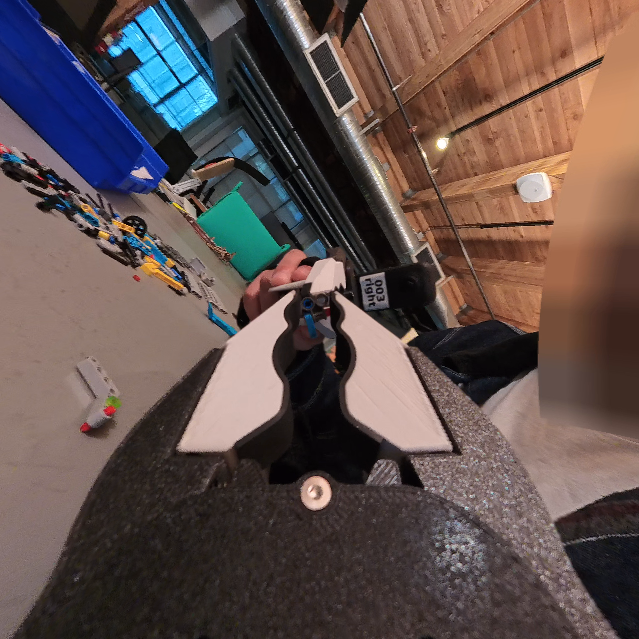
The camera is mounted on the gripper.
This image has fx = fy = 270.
What depth would a depth sensor at the camera report for the spot at (202, 294)?
~514mm
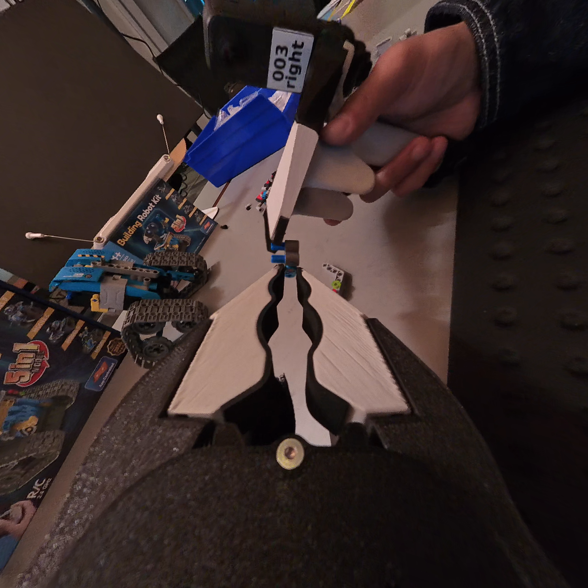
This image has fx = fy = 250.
What depth would a depth sensor at the camera report for the spot at (314, 355)?
~80mm
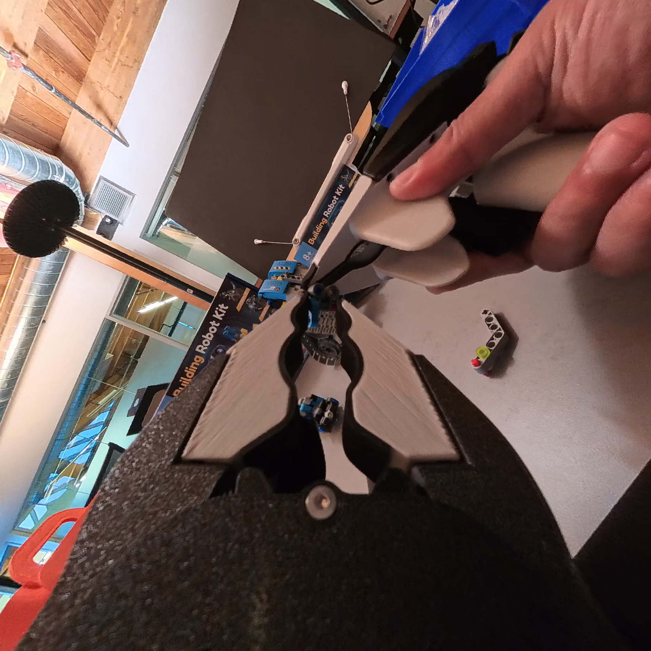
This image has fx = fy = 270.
What depth would a depth sensor at the camera report for the spot at (153, 124)?
~3214mm
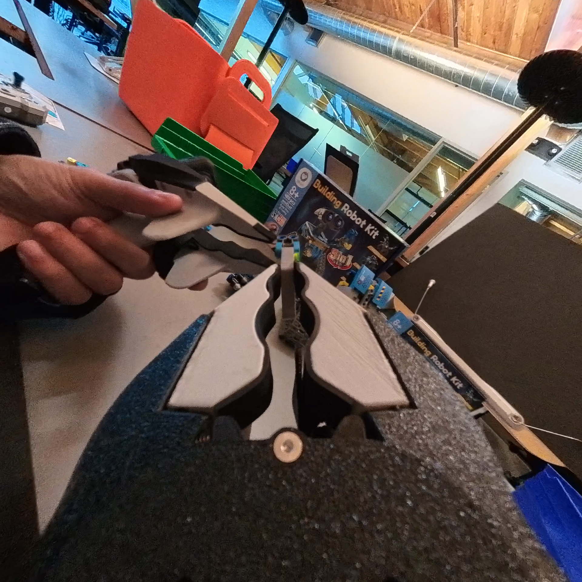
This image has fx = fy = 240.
What depth would a depth sensor at the camera report for the spot at (500, 17)?
~2789mm
